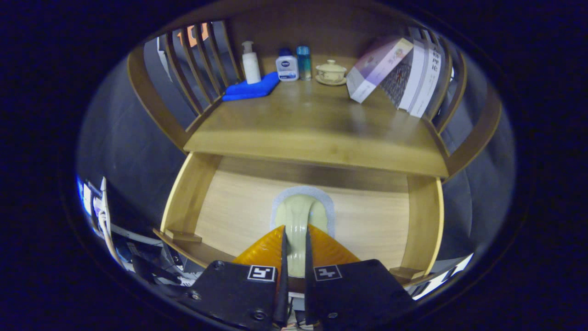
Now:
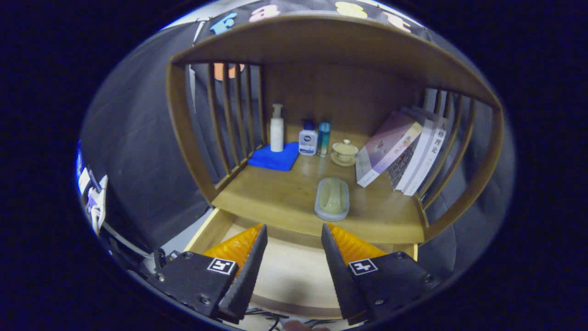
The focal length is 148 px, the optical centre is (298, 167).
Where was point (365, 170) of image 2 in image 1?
[357, 83]
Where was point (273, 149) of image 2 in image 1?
[249, 82]
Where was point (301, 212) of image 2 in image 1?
[288, 132]
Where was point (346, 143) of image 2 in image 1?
[331, 62]
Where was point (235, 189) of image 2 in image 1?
[209, 126]
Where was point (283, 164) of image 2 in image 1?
[261, 90]
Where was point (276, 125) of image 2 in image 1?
[249, 59]
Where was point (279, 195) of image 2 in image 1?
[258, 120]
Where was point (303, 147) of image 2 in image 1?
[283, 73]
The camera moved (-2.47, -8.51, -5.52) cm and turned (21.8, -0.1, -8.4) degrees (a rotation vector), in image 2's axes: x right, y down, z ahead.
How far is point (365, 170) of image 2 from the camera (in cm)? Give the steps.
Same point in image 1: (357, 83)
Lens distortion: too large to triangulate
Depth by eye ≈ 36.2 cm
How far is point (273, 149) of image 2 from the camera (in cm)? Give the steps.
Same point in image 1: (249, 82)
Lens distortion: too large to triangulate
Depth by eye ≈ 49.1 cm
